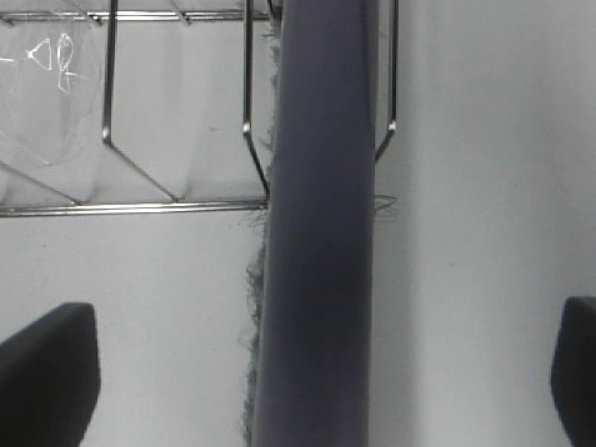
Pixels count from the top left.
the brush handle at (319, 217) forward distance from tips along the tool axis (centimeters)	5.3
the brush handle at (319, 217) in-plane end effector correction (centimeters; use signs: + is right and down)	(-0.1, -0.3)
